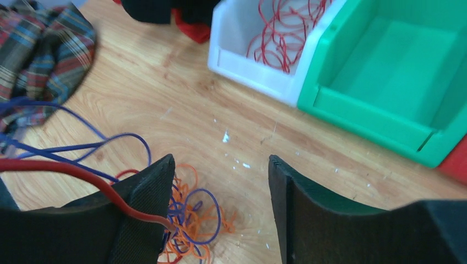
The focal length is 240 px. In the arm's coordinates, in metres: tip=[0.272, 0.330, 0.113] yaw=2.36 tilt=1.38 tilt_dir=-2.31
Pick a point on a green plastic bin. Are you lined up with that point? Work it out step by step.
Green plastic bin: pixel (385, 88)
Spot straight below the gripper: (251, 198)
Error right in the image ≈ 0.148 m
Error up in the image ≈ 0.103 m
Image right, in the arm's axes = (cos(yaw), sin(yaw)) = (cos(2.36), sin(2.36)) = (-0.710, 0.704)
Image up, in the arm's axes = (-sin(yaw), cos(yaw)) = (-0.704, -0.710)
Move = error right × image right + error up × image up = 0.148 × (-0.710, 0.704) + 0.103 × (-0.704, -0.710) = (-0.178, 0.031) m
New position = tip + move = (0.272, 0.330) + (-0.178, 0.031) = (0.094, 0.361) m
Distance to move = √((-0.178)² + 0.031²) = 0.181 m
Lined up (within 0.02 m)? 0.181 ≥ 0.02, so no
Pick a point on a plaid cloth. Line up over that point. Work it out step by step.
Plaid cloth: pixel (47, 37)
Spot straight below the gripper: (251, 198)
Error right in the image ≈ -0.295 m
Error up in the image ≈ 0.246 m
Image right, in the arm's axes = (cos(yaw), sin(yaw)) = (cos(2.36), sin(2.36)) = (-0.710, 0.704)
Image up, in the arm's axes = (-sin(yaw), cos(yaw)) = (-0.704, -0.710)
Move = error right × image right + error up × image up = -0.295 × (-0.710, 0.704) + 0.246 × (-0.704, -0.710) = (0.036, -0.382) m
New position = tip + move = (0.272, 0.330) + (0.036, -0.382) = (0.308, -0.052) m
Distance to move = √(0.036² + (-0.382)²) = 0.384 m
Lined up before moving (within 0.02 m)? 0.384 ≥ 0.02, so no
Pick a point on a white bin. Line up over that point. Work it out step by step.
White bin: pixel (237, 21)
Spot straight below the gripper: (251, 198)
Error right in the image ≈ 0.003 m
Error up in the image ≈ 0.190 m
Image right, in the arm's axes = (cos(yaw), sin(yaw)) = (cos(2.36), sin(2.36)) = (-0.710, 0.704)
Image up, in the arm's axes = (-sin(yaw), cos(yaw)) = (-0.704, -0.710)
Move = error right × image right + error up × image up = 0.003 × (-0.710, 0.704) + 0.190 × (-0.704, -0.710) = (-0.136, -0.133) m
New position = tip + move = (0.272, 0.330) + (-0.136, -0.133) = (0.136, 0.197) m
Distance to move = √((-0.136)² + (-0.133)²) = 0.190 m
Lined up before moving (within 0.02 m)? 0.190 ≥ 0.02, so no
